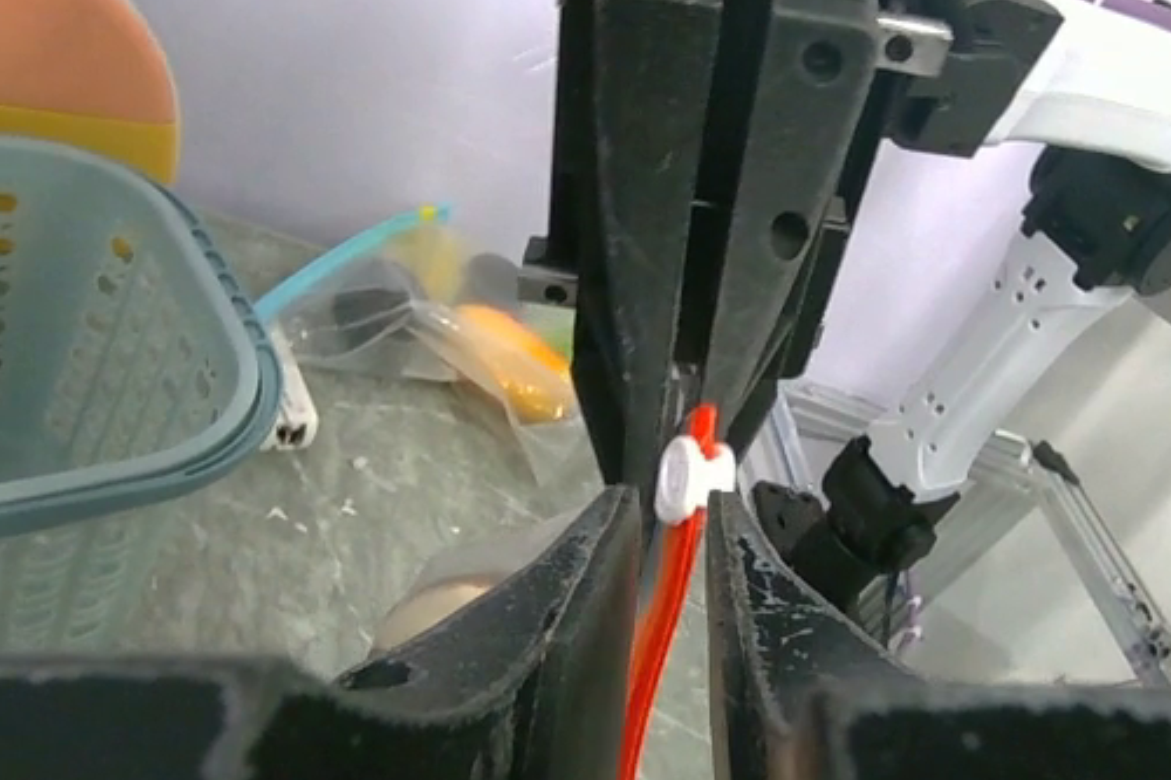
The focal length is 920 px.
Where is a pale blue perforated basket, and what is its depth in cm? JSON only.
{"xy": [118, 366], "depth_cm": 42.5}
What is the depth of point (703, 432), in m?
0.17
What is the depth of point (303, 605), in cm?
49.4
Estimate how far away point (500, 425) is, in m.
0.68
